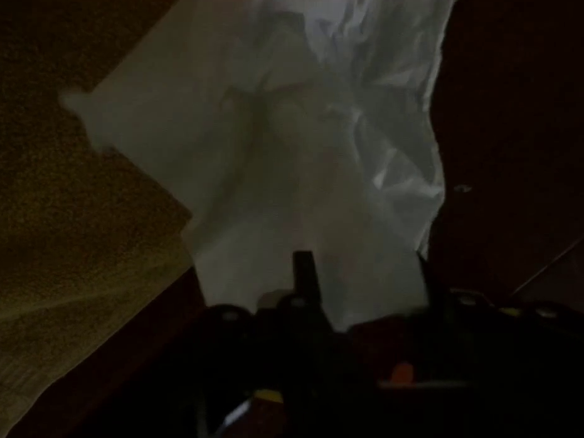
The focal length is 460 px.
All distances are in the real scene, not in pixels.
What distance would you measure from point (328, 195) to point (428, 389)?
0.256ft

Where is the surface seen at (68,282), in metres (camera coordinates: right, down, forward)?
(-0.121, 0.034, 0.245)

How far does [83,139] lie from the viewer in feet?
0.72

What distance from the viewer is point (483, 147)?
0.26 meters

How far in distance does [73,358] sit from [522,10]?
0.31m

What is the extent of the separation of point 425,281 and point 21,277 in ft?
0.68

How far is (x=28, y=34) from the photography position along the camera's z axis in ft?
0.63

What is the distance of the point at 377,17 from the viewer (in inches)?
7.63

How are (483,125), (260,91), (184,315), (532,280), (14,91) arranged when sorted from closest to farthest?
(260,91)
(14,91)
(483,125)
(184,315)
(532,280)

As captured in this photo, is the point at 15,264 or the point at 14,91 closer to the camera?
the point at 14,91

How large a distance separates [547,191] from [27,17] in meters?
0.28

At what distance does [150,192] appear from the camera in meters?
0.24

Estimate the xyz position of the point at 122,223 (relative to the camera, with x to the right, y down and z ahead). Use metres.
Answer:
(-0.089, 0.002, 0.240)

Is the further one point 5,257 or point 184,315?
point 184,315

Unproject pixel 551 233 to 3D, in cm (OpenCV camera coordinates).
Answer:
(15.9, 0.9, 29.0)

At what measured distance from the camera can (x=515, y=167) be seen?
266mm

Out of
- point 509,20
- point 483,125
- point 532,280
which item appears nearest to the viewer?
point 509,20

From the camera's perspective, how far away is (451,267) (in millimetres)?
292

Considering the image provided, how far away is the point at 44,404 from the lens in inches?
11.63

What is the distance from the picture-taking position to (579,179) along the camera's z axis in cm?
27.5

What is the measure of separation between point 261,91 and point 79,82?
94mm

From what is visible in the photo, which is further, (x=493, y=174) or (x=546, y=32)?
(x=493, y=174)

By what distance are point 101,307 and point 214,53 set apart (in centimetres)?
16.4
